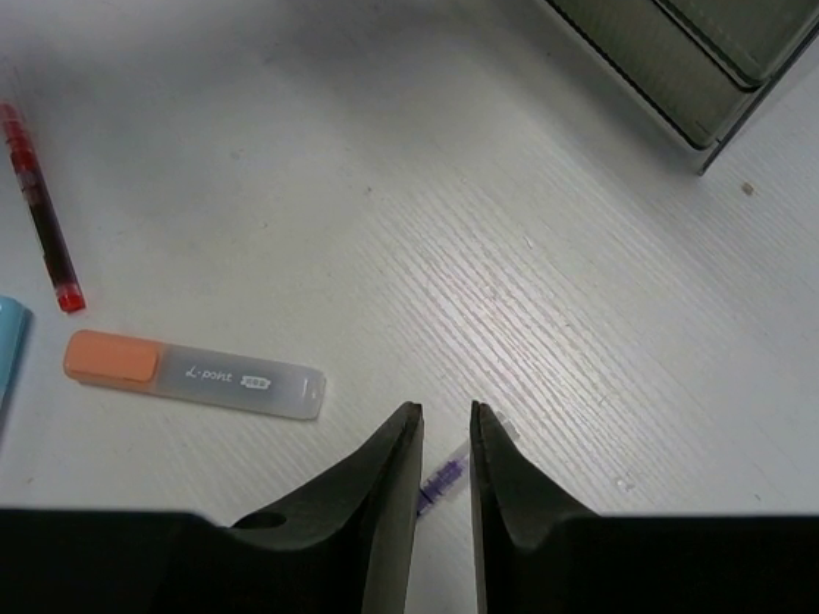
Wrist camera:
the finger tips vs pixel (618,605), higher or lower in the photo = higher
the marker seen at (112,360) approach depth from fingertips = 8 cm
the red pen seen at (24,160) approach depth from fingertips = 17 cm
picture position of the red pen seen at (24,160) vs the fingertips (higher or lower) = higher
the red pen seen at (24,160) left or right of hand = left
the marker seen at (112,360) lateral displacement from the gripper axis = 15 cm to the left
